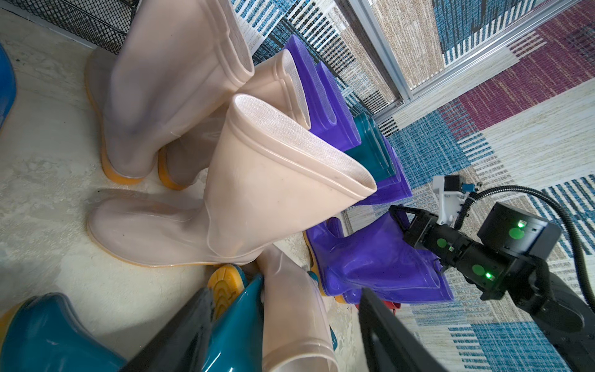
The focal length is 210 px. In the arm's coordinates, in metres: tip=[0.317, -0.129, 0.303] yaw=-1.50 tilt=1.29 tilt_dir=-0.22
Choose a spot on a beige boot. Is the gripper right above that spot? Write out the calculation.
Beige boot: pixel (282, 181)
Where the gripper would land: (119, 342)
Error right in the image ≈ 0.022 m
Error up in the image ≈ 0.096 m
Image right, in the arm's axes = (cos(yaw), sin(yaw)) = (cos(-1.50), sin(-1.50)) = (0.071, -0.997)
Image up, in the arm's axes = (-sin(yaw), cos(yaw)) = (0.997, 0.071)
Move = error right * image right + error up * image up = 0.022 * (0.071, -0.997) + 0.096 * (0.997, 0.071) = (0.097, -0.015) m
New position = tip + move = (0.317, -0.129) + (0.097, -0.015) = (0.414, -0.144) m
Distance to move = sqrt(0.097^2 + (-0.015)^2) = 0.098 m
Lined up (within 0.02 m)? 0.098 >= 0.02, so no
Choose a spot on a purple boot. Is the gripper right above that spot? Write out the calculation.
Purple boot: pixel (370, 259)
Where the gripper would land: (119, 342)
Error right in the image ≈ 0.389 m
Error up in the image ≈ 0.154 m
Image right, in the arm's axes = (cos(yaw), sin(yaw)) = (cos(-1.50), sin(-1.50)) = (0.071, -0.997)
Image up, in the arm's axes = (-sin(yaw), cos(yaw)) = (0.997, 0.071)
Move = error right * image right + error up * image up = 0.389 * (0.071, -0.997) + 0.154 * (0.997, 0.071) = (0.181, -0.377) m
New position = tip + move = (0.317, -0.129) + (0.181, -0.377) = (0.498, -0.506) m
Distance to move = sqrt(0.181^2 + (-0.377)^2) = 0.418 m
Lined up (within 0.02 m)? 0.418 >= 0.02, so no
